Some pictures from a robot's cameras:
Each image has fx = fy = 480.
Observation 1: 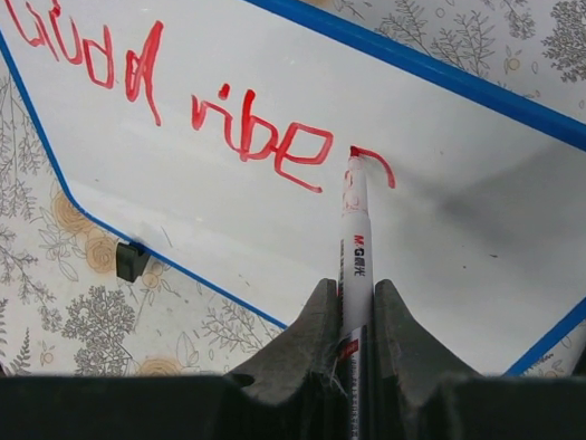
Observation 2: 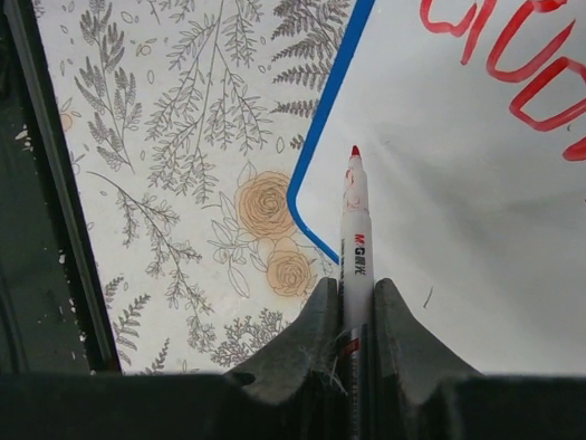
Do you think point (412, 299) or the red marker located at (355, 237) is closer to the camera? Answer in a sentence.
Of point (412, 299) and the red marker located at (355, 237), the shallower in depth is the red marker located at (355, 237).
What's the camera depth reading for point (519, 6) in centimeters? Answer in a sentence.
The distance from the camera to point (519, 6) comes out to 12.6 cm.
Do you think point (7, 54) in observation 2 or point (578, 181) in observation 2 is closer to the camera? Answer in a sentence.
Between point (7, 54) in observation 2 and point (578, 181) in observation 2, the one that comes first in depth is point (578, 181) in observation 2.
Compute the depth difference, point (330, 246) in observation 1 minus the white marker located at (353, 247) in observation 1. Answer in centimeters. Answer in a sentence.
Compared with the white marker located at (353, 247) in observation 1, point (330, 246) in observation 1 is farther from the lens by 8.6 cm.
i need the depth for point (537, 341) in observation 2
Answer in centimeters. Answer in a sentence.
The range from the camera to point (537, 341) in observation 2 is 18.8 cm.
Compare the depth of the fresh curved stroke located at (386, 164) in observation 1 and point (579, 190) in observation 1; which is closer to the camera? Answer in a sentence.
Measured from the camera, the closer of the fresh curved stroke located at (386, 164) in observation 1 and point (579, 190) in observation 1 is point (579, 190) in observation 1.
